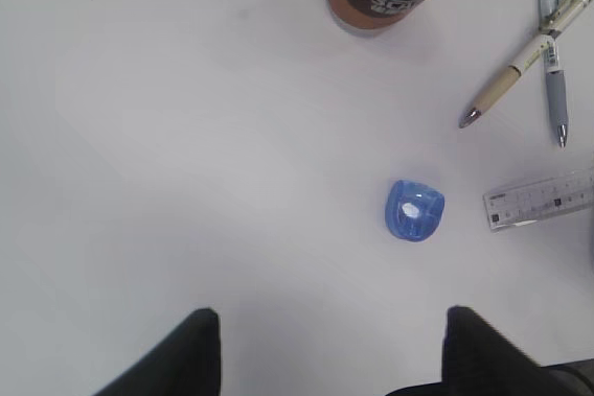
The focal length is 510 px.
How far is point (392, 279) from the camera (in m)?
0.369
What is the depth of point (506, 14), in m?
0.382
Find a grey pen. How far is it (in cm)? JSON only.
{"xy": [556, 109], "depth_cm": 38.5}
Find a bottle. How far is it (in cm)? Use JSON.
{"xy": [366, 2], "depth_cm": 30.3}
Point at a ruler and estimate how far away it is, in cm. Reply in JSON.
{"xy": [515, 206], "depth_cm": 38.9}
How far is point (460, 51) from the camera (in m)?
0.375
